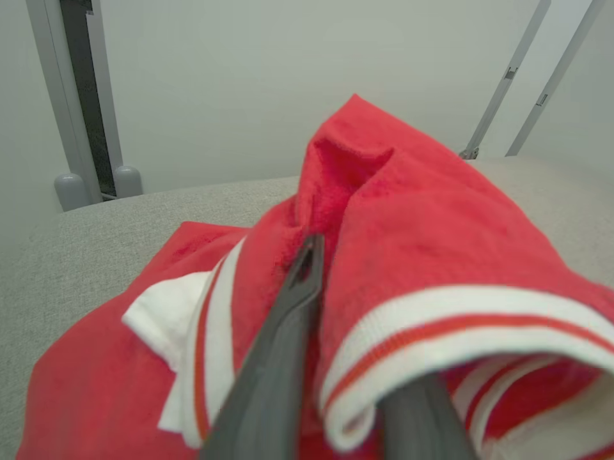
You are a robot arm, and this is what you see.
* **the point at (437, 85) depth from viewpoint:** 0.77m.
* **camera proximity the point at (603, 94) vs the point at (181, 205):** The point at (181, 205).
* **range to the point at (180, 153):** 0.58m.
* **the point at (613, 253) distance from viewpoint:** 0.35m.
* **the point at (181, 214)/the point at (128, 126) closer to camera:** The point at (181, 214).
